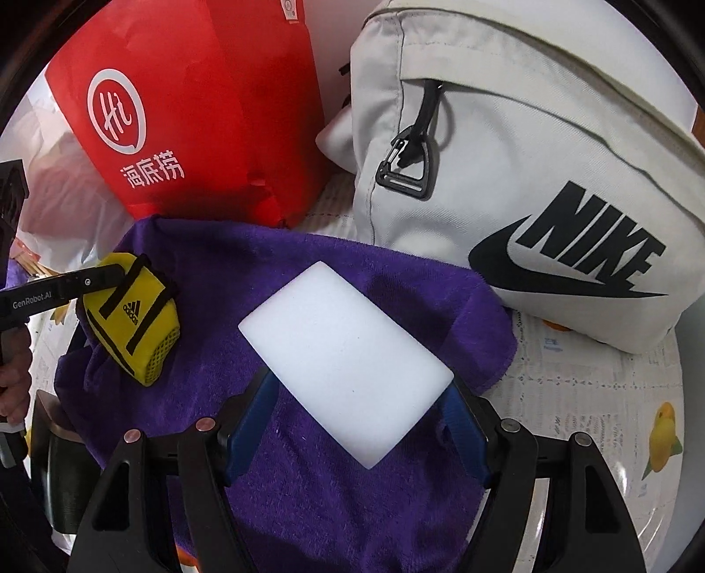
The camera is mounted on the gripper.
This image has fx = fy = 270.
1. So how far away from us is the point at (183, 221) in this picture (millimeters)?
Depth: 193 mm.
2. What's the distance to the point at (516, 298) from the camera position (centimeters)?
It's 14.0 cm away.
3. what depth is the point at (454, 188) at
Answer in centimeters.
12.0 cm from the camera.
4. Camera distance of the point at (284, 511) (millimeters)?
The camera is 114 mm from the point at (284, 511).
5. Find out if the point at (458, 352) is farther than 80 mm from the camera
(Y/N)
Y
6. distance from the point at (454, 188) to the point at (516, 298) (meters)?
The distance is about 0.074 m.
